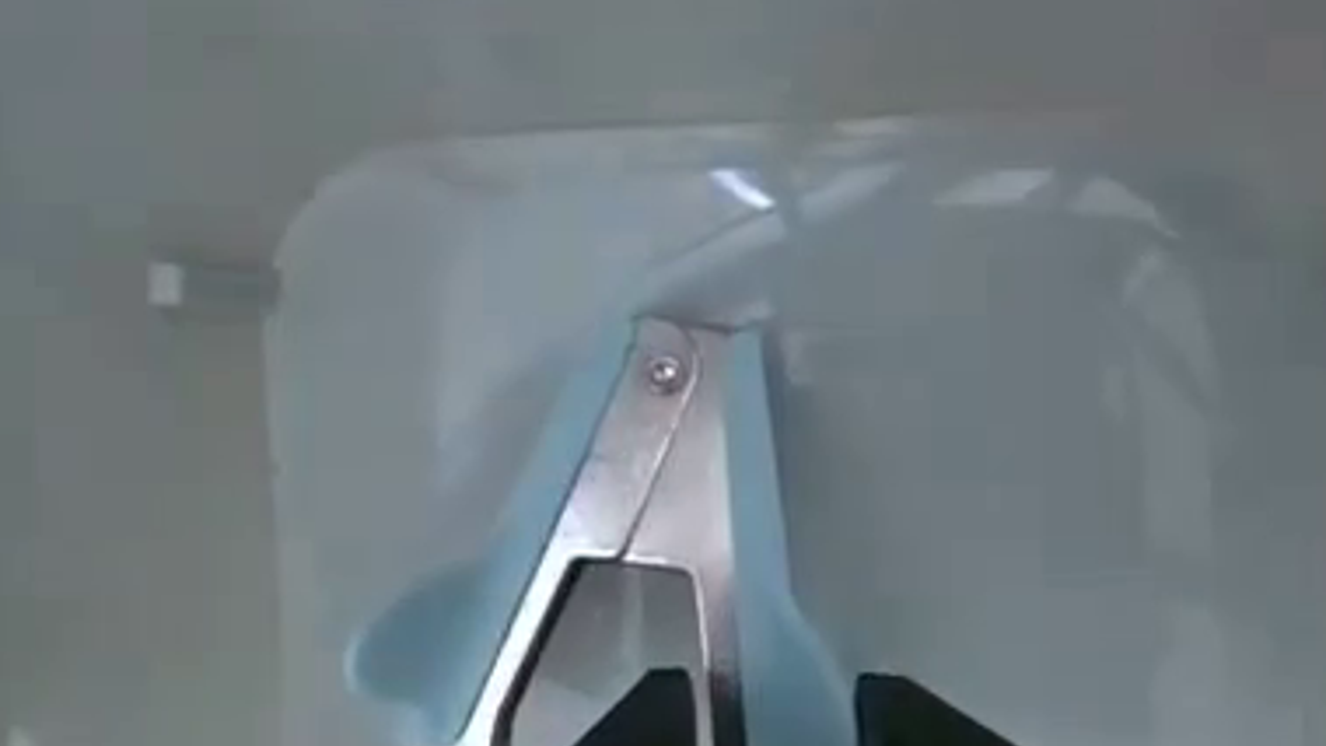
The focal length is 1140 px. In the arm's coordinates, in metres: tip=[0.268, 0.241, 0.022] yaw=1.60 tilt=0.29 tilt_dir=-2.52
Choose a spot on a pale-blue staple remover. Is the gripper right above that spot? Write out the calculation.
Pale-blue staple remover: at (635, 569)
Going straight down, the gripper lands at: (766, 700)
Gap right in the picture ≈ -0.015 m
Gap up in the picture ≈ 0.012 m
Picture right, in the arm's axes = (cos(yaw), sin(yaw)) = (cos(1.60), sin(1.60)) = (-0.029, 1.000)
Picture up, in the arm's axes = (-sin(yaw), cos(yaw)) = (-1.000, -0.029)
Move = gap right · picture right + gap up · picture up = -0.015 · (-0.029, 1.000) + 0.012 · (-1.000, -0.029) = (-0.012, -0.015) m
Goal = tip + move = (0.268, 0.241) + (-0.012, -0.015) = (0.256, 0.226) m
Distance to move = √((-0.012)² + (-0.015)²) = 0.019 m
Lined up (within 0.02 m)? 0.019 < 0.02, so yes
